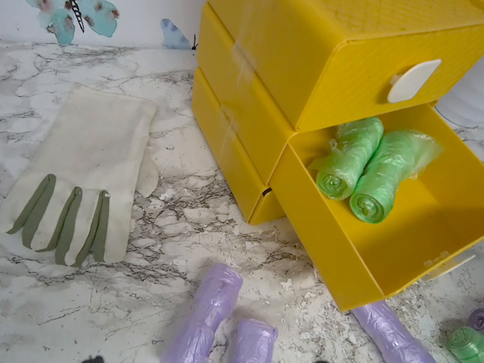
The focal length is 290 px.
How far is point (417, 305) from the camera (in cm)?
34.6
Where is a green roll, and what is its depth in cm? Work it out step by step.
Location: (408, 150)
Edge pixels: (354, 212), (422, 132)
Span in the image = sqrt((422 - 354)**2 + (212 - 132)**2) = 105 px
Actual span ~ 11.1 cm
Distance from the camera = focal length * actual span / span in the image = 290 * 11.1 / 105 = 30.7 cm
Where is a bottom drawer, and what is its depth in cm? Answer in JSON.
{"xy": [451, 207], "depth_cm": 31.5}
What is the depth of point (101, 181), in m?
0.36
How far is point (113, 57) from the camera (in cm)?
50.4
